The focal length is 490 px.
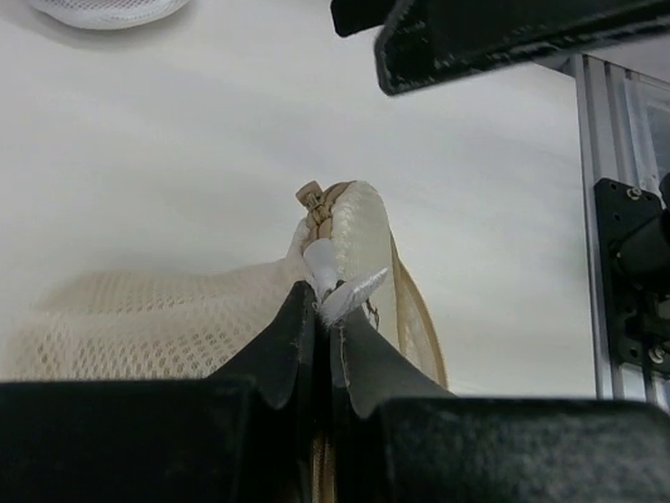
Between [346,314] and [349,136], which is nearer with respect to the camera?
[346,314]

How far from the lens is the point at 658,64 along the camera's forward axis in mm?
627

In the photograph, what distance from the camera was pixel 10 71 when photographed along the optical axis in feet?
1.332

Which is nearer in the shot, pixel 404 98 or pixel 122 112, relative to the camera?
pixel 122 112

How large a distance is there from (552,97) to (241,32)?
36.1cm

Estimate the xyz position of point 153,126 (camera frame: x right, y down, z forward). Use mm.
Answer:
(-157, -107, 414)

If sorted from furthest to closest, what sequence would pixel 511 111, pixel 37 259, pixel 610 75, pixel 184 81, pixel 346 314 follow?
1. pixel 610 75
2. pixel 511 111
3. pixel 184 81
4. pixel 37 259
5. pixel 346 314

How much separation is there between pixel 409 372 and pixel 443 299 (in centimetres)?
32.9

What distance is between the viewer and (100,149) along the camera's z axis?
39.1 centimetres

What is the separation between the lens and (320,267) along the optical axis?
0.473ft

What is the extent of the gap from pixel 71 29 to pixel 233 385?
52.1 centimetres

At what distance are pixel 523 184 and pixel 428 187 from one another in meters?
0.105

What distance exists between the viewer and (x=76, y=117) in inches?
15.74

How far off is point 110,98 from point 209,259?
17.9 cm

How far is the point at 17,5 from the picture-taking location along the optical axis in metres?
0.442

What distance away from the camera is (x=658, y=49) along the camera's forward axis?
61.3 cm

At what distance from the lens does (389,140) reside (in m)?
0.474

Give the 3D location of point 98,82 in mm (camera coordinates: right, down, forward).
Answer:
(-210, -150, 423)

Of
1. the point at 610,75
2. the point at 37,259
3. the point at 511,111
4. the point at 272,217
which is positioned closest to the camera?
the point at 37,259

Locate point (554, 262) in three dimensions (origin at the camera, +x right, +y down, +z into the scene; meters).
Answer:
(0.199, 0.010, 0.451)

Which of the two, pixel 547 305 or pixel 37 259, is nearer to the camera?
pixel 37 259

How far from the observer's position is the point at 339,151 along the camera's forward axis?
0.451 metres

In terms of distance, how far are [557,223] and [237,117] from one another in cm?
31.8
